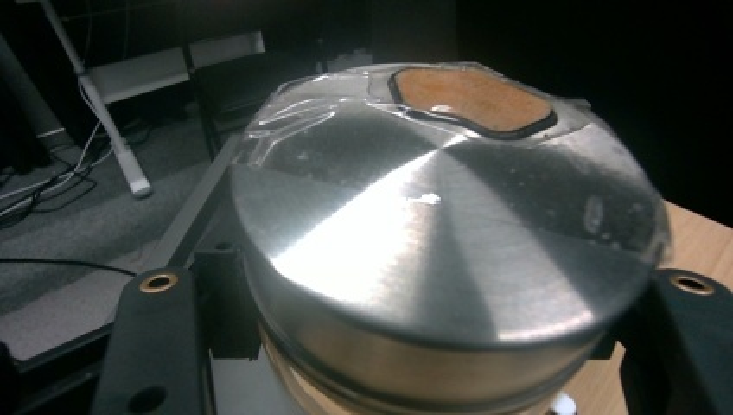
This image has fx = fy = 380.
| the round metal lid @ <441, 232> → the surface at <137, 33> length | 2237 millimetres. |
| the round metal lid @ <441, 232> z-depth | 67 millimetres. |
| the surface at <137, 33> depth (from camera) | 1804 millimetres. |
